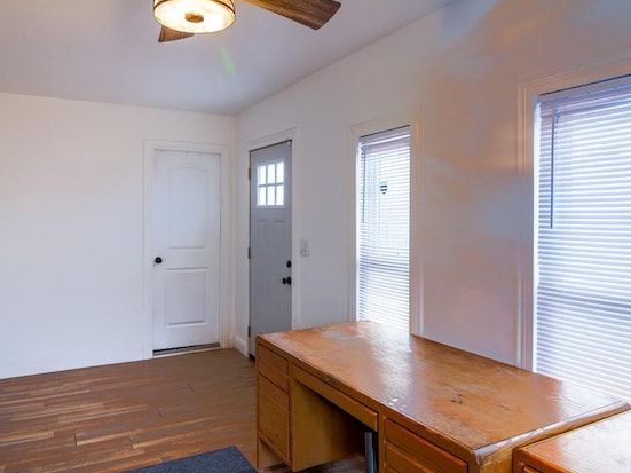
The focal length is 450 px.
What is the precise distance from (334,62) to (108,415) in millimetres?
2929

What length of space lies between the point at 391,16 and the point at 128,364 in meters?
3.69

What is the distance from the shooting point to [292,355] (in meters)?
2.14

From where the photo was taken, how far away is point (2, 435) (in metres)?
2.76

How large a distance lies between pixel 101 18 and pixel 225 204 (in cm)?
253

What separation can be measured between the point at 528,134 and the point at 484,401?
43.1 inches

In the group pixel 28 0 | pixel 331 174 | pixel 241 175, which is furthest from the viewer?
pixel 241 175

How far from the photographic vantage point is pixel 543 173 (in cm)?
189

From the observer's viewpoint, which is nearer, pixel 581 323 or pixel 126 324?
pixel 581 323

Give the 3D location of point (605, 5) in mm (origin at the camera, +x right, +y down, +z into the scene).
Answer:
(1047, -837, 1672)

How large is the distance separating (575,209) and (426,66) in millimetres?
1097

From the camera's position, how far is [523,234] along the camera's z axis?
194 centimetres

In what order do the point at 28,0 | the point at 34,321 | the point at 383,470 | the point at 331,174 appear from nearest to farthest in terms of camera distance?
the point at 383,470, the point at 28,0, the point at 331,174, the point at 34,321

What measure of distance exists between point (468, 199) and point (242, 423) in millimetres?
2081

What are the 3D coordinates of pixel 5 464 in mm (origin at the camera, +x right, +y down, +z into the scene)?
(-1743, 1280, 2444)

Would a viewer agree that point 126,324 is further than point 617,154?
Yes

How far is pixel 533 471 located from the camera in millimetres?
1205

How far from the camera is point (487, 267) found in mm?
2101

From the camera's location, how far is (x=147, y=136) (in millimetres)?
4323

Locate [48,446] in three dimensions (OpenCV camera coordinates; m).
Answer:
(-1.63, 1.28, 2.67)

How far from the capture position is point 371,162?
2.84m

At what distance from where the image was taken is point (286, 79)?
3469 mm

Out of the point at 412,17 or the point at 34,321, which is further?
the point at 34,321
